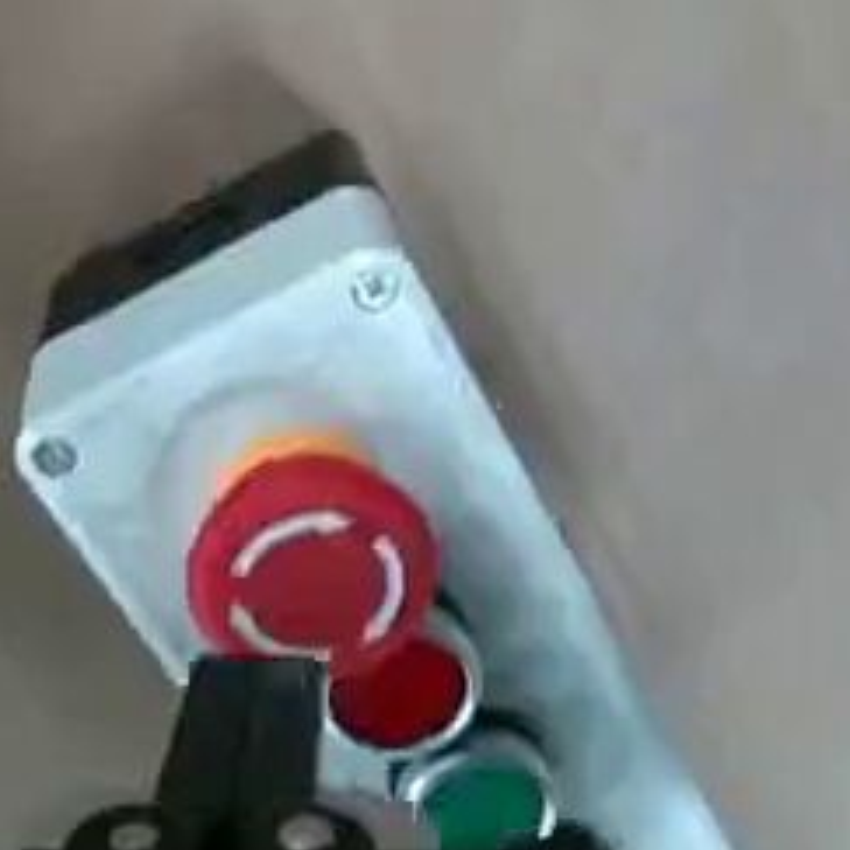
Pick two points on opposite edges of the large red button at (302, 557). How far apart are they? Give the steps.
True size ≈ 3.8 cm
Opposite edges: (198, 536), (434, 584)
Size in the image = √((434 − 198)² + (584 − 536)²) = 241 px
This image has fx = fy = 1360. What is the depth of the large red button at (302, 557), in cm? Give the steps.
Distance from the camera = focal length × true size ÷ size in the image = 1360 × 3.8 ÷ 241 = 21.4 cm
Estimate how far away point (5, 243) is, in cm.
27.1
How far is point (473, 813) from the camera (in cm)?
23.9
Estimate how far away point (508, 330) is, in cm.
29.1
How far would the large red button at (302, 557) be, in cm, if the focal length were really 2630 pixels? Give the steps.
Distance from the camera = focal length × true size ÷ size in the image = 2630 × 3.8 ÷ 241 = 41.5 cm
